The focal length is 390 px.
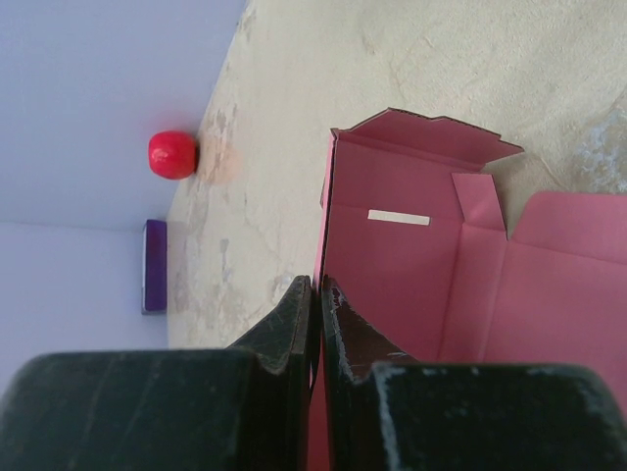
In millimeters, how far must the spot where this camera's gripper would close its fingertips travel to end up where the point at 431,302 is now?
53

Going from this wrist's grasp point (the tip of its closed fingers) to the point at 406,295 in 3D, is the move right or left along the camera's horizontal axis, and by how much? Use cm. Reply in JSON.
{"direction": "right", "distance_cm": 3.6}

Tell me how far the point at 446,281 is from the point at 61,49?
546mm

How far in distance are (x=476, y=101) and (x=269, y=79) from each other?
10.30 inches

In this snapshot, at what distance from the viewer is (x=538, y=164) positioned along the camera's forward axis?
154mm

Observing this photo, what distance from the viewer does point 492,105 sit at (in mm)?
173

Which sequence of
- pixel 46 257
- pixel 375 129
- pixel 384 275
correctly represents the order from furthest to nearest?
pixel 46 257 > pixel 384 275 > pixel 375 129

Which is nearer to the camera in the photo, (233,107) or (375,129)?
(375,129)

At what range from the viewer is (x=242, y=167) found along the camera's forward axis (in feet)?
1.44

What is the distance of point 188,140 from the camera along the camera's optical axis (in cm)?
59.6

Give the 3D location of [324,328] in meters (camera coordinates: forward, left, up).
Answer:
(0.096, -0.001, -0.021)

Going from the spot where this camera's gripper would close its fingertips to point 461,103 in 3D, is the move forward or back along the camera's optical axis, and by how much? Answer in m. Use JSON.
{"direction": "forward", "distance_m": 0.038}

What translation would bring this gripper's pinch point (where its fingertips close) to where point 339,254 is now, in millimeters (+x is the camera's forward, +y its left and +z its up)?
(-7, -8, 13)

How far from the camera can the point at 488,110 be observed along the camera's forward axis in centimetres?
17.5

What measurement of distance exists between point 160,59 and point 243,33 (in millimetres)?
128

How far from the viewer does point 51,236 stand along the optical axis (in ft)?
2.44

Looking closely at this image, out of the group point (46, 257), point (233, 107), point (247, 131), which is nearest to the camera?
point (247, 131)

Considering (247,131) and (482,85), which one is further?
(247,131)

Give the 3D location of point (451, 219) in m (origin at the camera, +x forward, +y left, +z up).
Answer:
(0.165, -0.055, 0.009)

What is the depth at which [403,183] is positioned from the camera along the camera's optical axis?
14.9 cm

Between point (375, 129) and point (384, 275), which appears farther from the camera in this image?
point (384, 275)

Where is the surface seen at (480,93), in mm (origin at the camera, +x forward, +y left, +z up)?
(179, -74, 69)

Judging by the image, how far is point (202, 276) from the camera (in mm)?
554

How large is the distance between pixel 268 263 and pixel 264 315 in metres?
0.05

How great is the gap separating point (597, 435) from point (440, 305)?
0.14 metres

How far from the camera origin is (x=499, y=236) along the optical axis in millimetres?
162

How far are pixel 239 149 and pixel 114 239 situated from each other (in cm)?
50.2
